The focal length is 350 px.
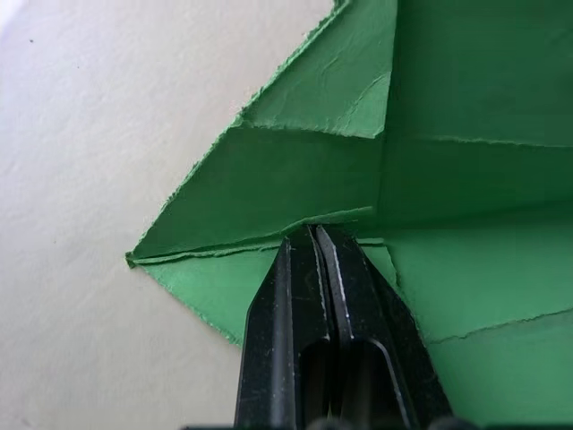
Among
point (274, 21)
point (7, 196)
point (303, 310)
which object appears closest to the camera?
point (303, 310)

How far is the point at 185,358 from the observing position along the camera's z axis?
0.091 metres

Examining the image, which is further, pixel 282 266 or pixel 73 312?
pixel 73 312

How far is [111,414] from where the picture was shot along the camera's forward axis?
87mm

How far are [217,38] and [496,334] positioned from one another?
0.130 m

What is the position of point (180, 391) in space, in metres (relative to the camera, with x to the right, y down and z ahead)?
(-0.027, 0.045, 0.089)

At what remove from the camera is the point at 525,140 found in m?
0.084

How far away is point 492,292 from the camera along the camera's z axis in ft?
0.312

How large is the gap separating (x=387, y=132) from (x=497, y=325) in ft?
0.194

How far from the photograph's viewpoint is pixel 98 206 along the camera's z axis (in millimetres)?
105

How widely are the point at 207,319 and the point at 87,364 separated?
0.034 metres

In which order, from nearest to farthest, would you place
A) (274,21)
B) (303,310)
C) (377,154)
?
(303,310) → (377,154) → (274,21)

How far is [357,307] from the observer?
63 mm

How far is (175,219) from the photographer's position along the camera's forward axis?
9.4 cm

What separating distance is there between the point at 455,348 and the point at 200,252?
0.073 m

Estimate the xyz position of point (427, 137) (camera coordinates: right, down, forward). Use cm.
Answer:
(3.3, -1.8, 8.2)

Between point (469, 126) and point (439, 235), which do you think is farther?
point (439, 235)

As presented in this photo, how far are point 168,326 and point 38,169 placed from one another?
2.58 inches

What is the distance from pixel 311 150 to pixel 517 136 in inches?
1.95

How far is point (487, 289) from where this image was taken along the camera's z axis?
0.095 meters

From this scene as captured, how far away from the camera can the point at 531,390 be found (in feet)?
0.282

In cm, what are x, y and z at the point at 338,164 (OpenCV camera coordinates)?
(1.3, -1.2, 8.6)

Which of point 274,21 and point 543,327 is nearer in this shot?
point 543,327
